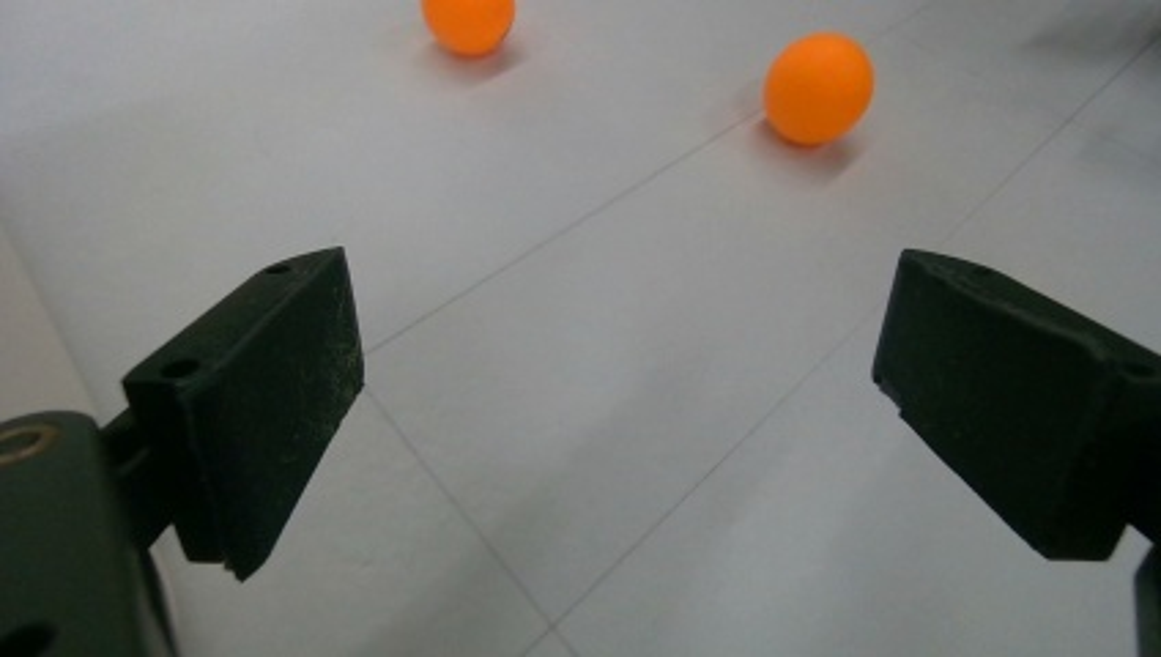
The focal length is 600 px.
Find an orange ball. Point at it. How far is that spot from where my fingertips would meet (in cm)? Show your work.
Where the fingertips would meet: at (606, 303), depth: about 10.8 cm
Orange ball: at (820, 78), depth: about 21.4 cm
Forward = object depth - fingertip depth = 21.4 - 10.8 = 10.6 cm
Right of the fingertips: about 8.2 cm
Down from the fingertips: about -8.6 cm
Total distance = sqrt(forward^2 + right^2 + down^2) = sqrt(10.6^2 + 8.2^2 + (-8.6)^2) = 15.9 cm
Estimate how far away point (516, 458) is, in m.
0.161
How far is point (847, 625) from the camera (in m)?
0.142
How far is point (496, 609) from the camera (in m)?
0.140
